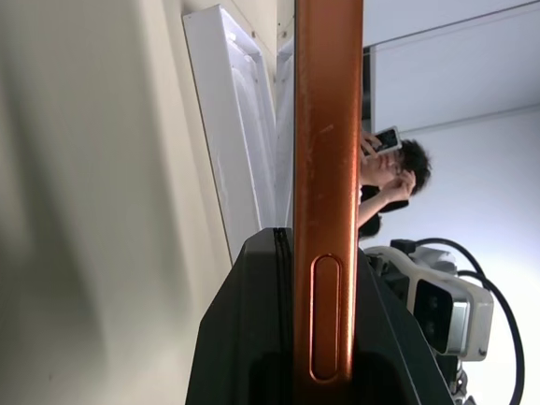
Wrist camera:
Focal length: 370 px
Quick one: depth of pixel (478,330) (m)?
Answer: 0.225 m from the camera.
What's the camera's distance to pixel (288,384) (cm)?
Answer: About 5.9 cm from the camera.
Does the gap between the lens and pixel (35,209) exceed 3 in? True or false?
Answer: True.
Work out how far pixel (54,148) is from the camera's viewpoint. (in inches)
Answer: The depth is 3.9 in.
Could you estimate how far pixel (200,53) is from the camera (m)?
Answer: About 0.202 m.
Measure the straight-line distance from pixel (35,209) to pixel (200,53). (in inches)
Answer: approx 5.5 in
